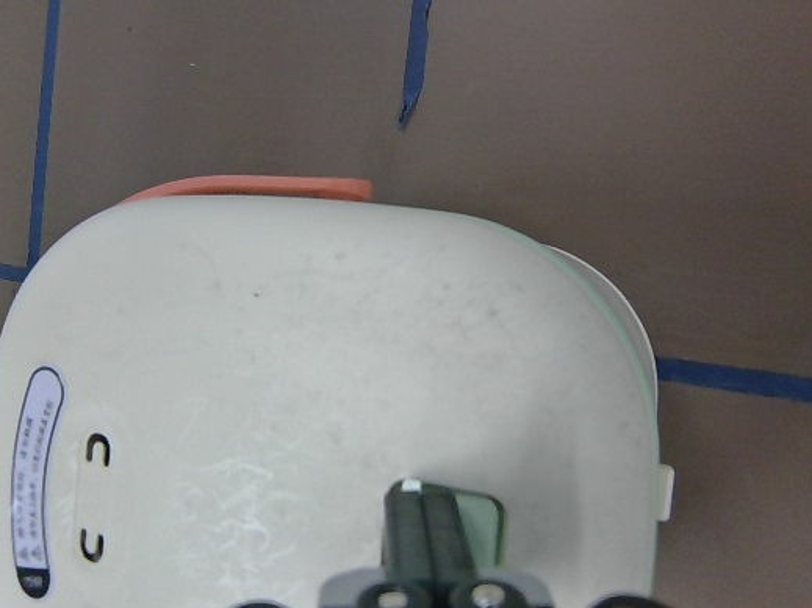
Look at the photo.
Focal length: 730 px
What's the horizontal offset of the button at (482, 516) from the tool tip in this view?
Close to 0.5 inches to the right.
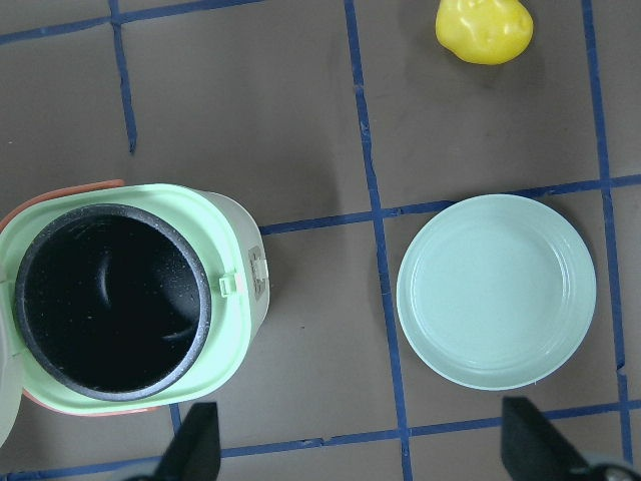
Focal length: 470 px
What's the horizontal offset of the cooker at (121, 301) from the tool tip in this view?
Close to 8.0 inches to the left.
